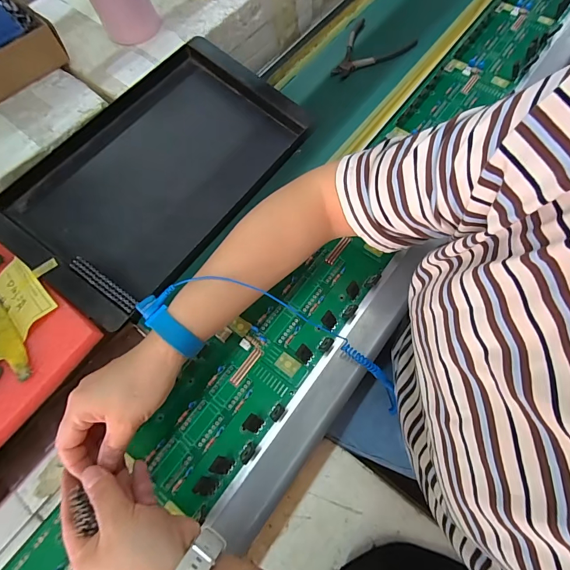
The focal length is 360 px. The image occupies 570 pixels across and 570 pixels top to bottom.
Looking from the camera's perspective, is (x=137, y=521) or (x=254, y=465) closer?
(x=137, y=521)

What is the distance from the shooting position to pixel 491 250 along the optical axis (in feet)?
0.80

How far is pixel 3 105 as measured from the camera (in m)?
0.49

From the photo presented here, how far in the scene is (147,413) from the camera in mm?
313

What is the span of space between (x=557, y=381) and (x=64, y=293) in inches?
18.17

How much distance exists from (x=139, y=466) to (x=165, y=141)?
390mm

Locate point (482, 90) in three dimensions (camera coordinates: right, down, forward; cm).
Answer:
(30.6, -30.1, 50.8)

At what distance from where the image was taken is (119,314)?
1.365 feet

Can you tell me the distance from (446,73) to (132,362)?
584mm

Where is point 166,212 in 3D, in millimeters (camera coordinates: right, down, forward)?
(-153, -98, 478)

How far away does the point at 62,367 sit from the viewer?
0.39 m

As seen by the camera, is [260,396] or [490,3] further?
[490,3]

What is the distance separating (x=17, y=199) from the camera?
0.46m

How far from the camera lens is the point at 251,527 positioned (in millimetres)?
347

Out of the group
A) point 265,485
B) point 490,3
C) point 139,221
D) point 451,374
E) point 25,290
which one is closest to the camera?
point 451,374

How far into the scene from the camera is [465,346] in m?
0.25

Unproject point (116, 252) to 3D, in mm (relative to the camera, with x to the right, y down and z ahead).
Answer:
(-206, -43, 455)

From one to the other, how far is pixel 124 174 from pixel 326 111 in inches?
11.77

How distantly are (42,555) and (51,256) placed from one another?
295 mm

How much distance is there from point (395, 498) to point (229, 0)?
81.2cm

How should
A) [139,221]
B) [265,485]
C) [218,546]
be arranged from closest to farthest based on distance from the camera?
[218,546] → [265,485] → [139,221]

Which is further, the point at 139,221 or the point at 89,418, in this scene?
the point at 139,221

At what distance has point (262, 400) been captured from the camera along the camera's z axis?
1.303 feet
